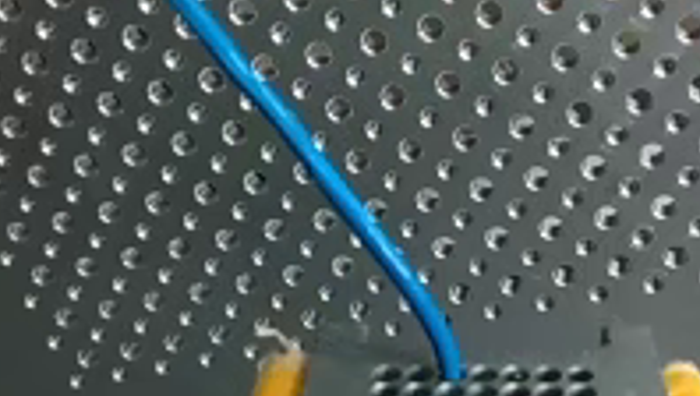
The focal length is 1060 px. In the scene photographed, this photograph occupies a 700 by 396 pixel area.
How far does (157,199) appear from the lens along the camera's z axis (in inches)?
16.14

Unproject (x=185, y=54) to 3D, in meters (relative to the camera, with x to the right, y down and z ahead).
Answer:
(-0.055, -0.049, 0.374)

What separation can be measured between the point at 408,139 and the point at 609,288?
91 millimetres

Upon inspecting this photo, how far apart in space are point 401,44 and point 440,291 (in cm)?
9.7

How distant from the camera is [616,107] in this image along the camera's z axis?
0.34 meters

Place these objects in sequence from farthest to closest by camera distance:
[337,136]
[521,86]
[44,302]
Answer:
[44,302] → [337,136] → [521,86]

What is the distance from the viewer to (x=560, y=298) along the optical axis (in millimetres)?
383

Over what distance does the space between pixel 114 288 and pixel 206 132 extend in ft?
0.27

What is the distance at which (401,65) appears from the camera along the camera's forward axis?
0.36 m

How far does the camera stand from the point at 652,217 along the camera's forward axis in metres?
0.36

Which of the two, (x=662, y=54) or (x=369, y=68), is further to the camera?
(x=369, y=68)

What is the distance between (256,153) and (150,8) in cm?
6.0

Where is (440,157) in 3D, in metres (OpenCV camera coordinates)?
(0.031, -0.014, 0.369)

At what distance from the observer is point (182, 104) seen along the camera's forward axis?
38.4 cm

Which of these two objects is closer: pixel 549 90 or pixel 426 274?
pixel 549 90

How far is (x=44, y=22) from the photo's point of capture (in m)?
0.38

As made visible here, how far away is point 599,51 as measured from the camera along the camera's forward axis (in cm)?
33.7

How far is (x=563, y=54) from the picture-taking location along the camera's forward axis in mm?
345

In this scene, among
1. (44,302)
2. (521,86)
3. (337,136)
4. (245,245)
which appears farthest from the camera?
(44,302)

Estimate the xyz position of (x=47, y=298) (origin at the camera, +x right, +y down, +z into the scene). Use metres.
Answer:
(-0.119, 0.040, 0.440)

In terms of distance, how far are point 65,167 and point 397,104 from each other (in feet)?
0.42
